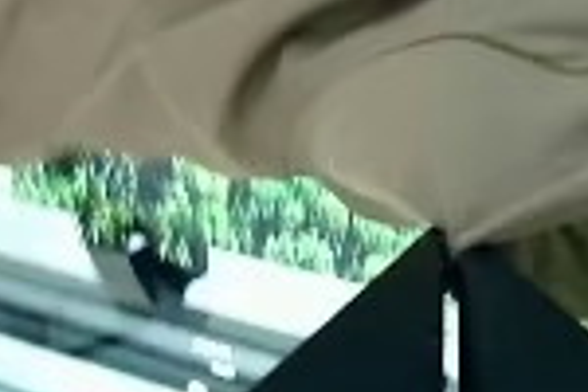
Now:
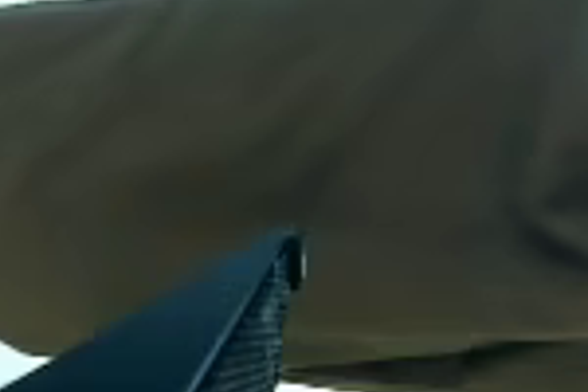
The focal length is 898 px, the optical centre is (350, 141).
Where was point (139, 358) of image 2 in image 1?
on the gripper
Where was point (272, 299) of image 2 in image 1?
on the gripper
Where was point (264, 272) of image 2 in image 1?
on the gripper
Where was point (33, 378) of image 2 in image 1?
on the gripper
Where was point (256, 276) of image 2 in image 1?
on the gripper
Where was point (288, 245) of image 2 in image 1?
on the gripper
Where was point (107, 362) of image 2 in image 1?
on the gripper
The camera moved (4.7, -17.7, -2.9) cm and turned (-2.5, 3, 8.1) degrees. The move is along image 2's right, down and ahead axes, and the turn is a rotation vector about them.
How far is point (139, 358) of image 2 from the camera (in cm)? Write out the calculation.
In image 1: it moves with the camera, so can't triangulate
Estimated depth ≈ 11.3 cm
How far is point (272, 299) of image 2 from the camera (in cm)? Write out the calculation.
In image 1: it moves with the camera, so can't triangulate
Estimated depth ≈ 14.9 cm
